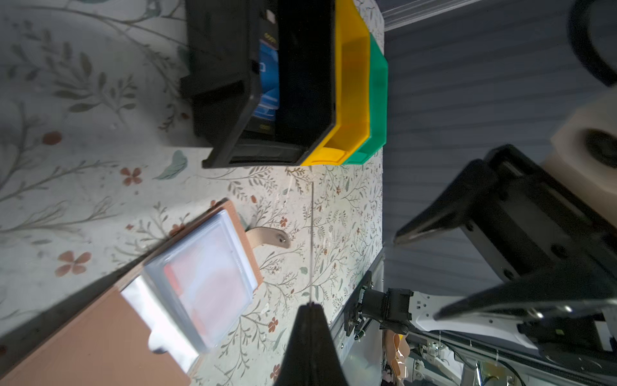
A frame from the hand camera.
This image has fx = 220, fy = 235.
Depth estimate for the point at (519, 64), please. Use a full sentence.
The distance between the lens and the point at (519, 64) is 570 mm.
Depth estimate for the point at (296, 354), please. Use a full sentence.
The distance between the lens and the point at (296, 354) is 67 mm.
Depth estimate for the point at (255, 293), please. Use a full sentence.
The distance between the lens and the point at (255, 293) is 248 mm.
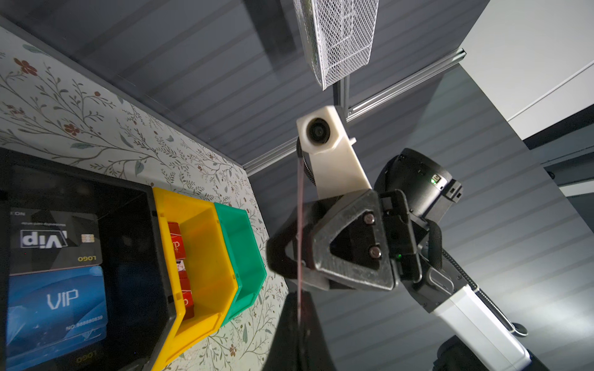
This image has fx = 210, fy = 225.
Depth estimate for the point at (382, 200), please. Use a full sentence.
The distance between the lens and the point at (382, 200) is 156 mm.
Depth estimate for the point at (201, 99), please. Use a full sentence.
The distance between the lens and the point at (201, 99) is 493 mm.
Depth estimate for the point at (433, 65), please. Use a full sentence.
The distance between the lens and the point at (433, 65) is 769 mm.
